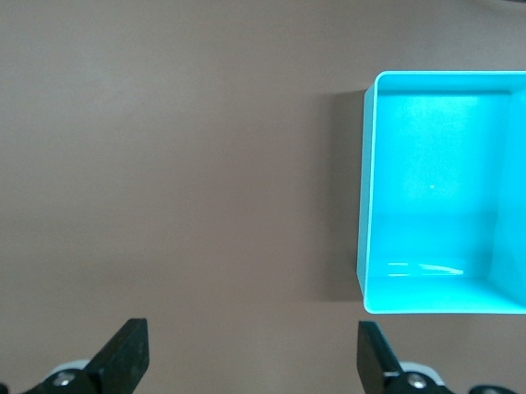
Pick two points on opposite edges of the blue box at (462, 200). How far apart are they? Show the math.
Real span ~ 31.9 cm
Edge pixels: (458, 312), (468, 72)
Apparent span = sqrt((468 - 458)**2 + (312 - 72)**2) = 240 px
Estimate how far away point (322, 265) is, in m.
0.585
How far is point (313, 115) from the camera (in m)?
0.541
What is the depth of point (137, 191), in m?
0.566
